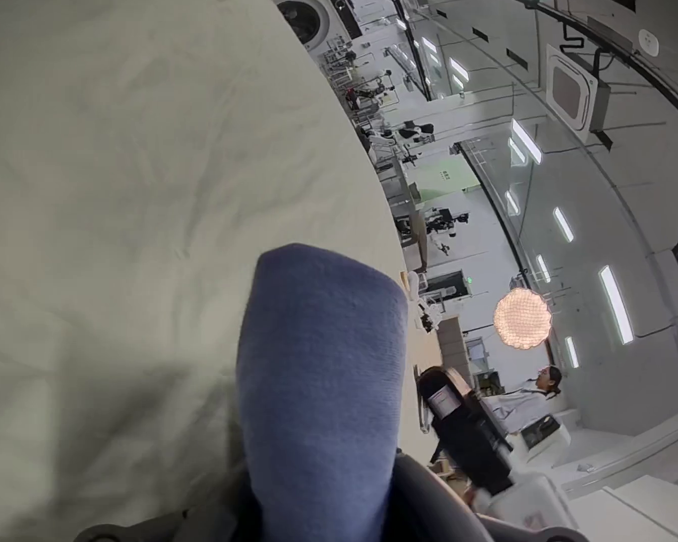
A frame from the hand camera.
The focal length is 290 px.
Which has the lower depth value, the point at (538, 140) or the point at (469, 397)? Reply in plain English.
I'd say the point at (469, 397).

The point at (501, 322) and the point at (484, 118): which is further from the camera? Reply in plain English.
I think the point at (484, 118).

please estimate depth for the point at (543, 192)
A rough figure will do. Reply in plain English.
24 feet from the camera.

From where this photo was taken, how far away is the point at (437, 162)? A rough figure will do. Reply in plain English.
Around 19 feet.

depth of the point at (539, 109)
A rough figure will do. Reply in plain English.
Roughly 19 feet from the viewpoint.

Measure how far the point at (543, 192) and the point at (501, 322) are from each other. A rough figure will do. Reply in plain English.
The distance is about 21 feet.

